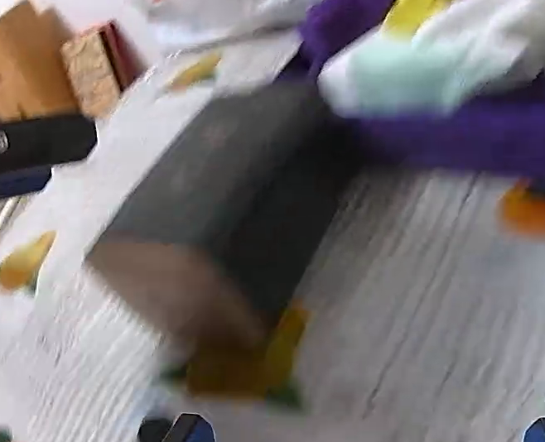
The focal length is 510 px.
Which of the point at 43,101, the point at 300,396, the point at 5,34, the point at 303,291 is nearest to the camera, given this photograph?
the point at 300,396

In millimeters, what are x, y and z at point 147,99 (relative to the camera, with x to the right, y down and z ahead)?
(-129, -124, 501)

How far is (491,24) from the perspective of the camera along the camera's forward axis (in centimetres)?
22.4

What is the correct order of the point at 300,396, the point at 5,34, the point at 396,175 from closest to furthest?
the point at 300,396 → the point at 396,175 → the point at 5,34

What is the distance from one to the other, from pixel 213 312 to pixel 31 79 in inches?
34.65

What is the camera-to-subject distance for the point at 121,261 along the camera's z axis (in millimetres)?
206

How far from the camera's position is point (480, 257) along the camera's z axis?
20.6 cm

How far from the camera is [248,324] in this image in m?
0.203

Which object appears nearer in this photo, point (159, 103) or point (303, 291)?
point (303, 291)

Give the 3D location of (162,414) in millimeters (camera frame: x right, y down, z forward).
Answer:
(-52, 85, 217)

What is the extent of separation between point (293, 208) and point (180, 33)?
0.388m

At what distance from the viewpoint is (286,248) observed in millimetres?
223

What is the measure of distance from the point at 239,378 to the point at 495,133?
158 millimetres

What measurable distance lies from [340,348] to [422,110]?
12.0 cm

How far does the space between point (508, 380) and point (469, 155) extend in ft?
0.363

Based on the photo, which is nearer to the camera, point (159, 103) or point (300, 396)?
point (300, 396)

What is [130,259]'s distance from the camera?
203mm

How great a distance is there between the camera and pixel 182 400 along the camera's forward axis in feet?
0.714

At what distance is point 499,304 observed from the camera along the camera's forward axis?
186 millimetres

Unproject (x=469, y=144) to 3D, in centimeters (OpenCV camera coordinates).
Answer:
(9.0, -3.8, 22.4)

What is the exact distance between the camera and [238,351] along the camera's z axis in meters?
0.221

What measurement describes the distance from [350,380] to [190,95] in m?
0.339

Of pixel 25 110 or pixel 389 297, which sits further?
pixel 25 110
